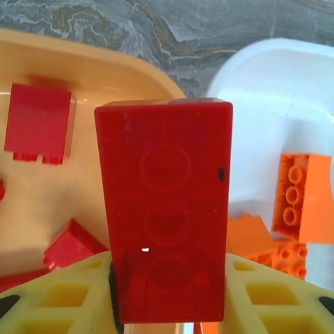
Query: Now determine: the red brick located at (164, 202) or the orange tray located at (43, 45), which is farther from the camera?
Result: the orange tray
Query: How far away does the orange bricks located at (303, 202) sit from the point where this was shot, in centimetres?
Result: 19.0 cm
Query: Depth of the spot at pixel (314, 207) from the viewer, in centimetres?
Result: 19.2 cm
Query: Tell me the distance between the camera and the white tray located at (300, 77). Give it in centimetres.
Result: 18.1 cm
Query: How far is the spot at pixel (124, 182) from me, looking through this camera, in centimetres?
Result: 6.7 cm
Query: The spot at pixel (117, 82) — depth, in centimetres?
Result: 16.0 cm
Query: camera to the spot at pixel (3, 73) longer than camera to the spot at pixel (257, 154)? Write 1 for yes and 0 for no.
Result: 0
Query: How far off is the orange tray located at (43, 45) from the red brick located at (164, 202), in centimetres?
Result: 10.2 cm
